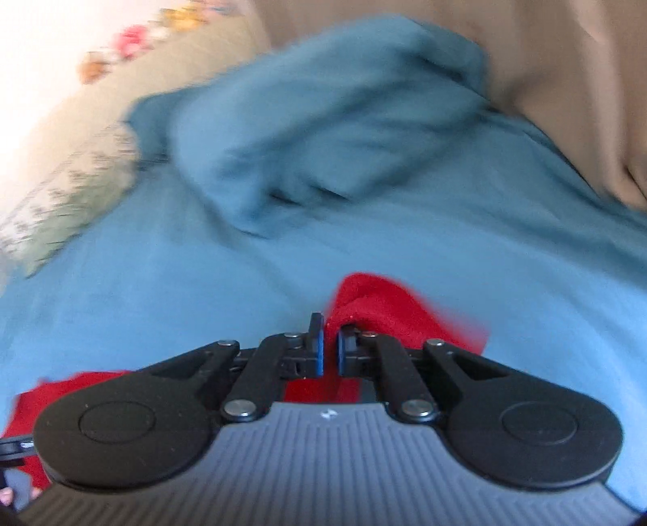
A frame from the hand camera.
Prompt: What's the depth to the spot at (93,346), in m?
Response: around 0.31 m

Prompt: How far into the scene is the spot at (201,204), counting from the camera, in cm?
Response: around 49 cm

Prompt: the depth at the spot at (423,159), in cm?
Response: around 32 cm

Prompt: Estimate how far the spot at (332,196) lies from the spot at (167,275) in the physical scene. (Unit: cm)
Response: around 24 cm

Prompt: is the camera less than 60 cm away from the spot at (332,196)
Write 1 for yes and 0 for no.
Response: 1

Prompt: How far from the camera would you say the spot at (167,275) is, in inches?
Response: around 14 in

